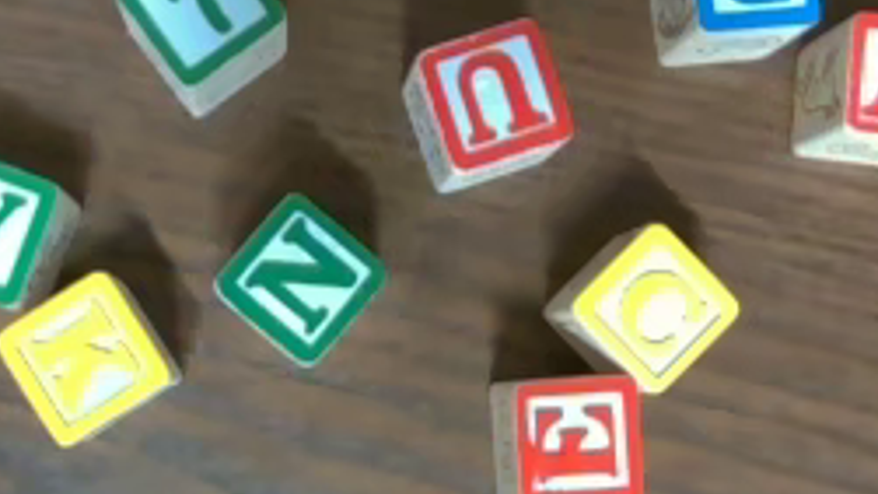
From this camera angle, which side of the pale yellow-faced cube located at column 85, row 355 should you search to find the green block located at column 302, row 278: left or right?
Right
Gust hitting the green block located at column 302, row 278 on its centre-facing side: would it move right or left in the photo?
Left
